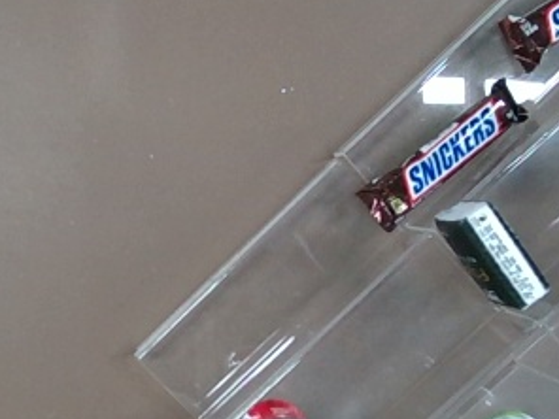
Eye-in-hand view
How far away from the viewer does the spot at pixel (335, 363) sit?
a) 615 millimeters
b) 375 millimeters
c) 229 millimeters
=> a
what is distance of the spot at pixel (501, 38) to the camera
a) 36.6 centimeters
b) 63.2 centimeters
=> b
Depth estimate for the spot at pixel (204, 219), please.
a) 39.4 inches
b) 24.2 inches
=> b
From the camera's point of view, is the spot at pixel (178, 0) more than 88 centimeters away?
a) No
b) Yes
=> a
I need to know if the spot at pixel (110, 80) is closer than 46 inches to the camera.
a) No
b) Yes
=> b
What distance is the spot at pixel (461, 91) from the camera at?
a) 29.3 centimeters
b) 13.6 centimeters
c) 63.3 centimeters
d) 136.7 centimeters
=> c
